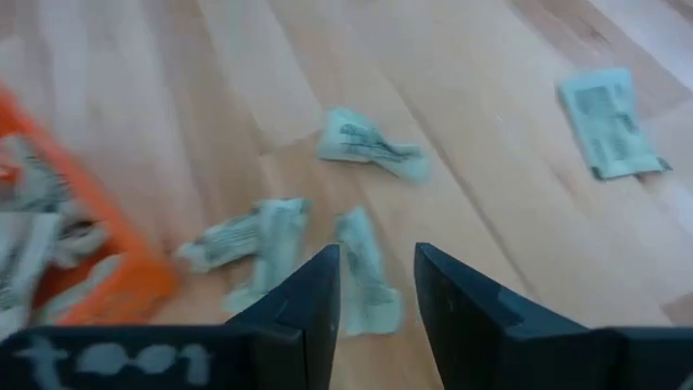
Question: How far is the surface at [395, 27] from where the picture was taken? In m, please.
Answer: Around 0.22m.

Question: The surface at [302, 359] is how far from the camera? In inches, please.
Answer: The surface at [302, 359] sits about 2in away.

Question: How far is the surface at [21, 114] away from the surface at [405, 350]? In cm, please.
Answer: It's about 21cm.

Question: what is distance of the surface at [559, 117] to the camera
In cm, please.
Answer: It's 18cm away.

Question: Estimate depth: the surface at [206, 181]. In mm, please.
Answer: The depth is 191mm.

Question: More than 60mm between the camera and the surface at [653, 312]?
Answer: Yes.

